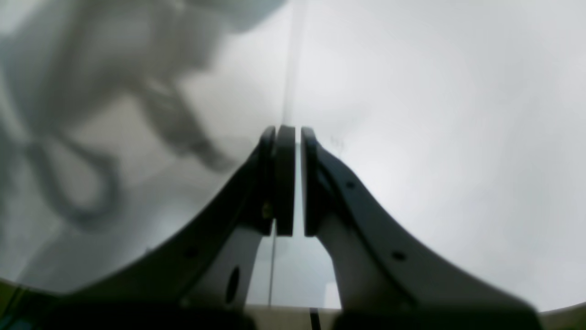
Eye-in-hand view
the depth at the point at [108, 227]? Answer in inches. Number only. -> 6.4
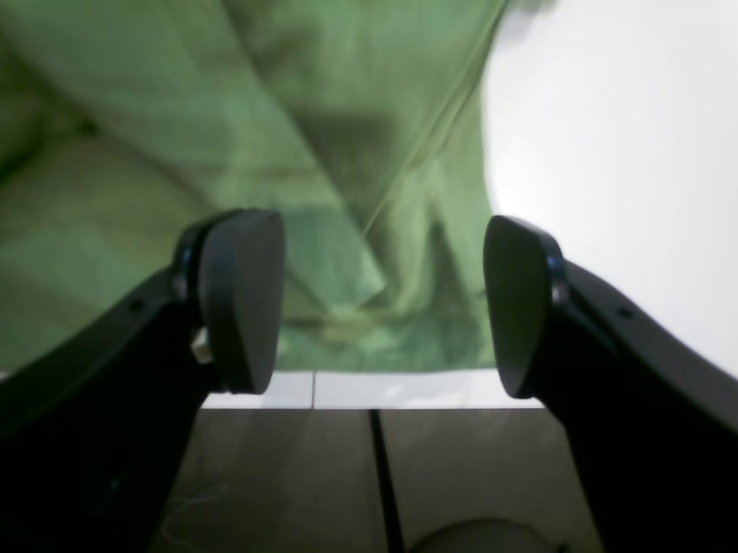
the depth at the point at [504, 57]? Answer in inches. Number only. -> 7.1
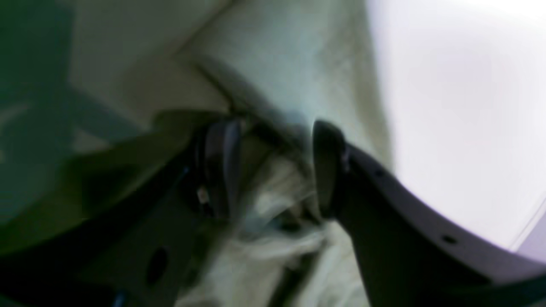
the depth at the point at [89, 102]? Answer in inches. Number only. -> 3.9
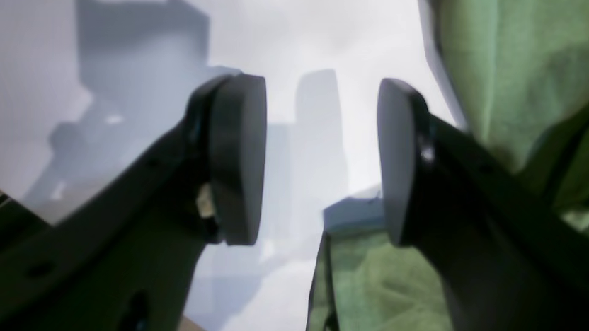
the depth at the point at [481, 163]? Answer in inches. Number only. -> 3.0
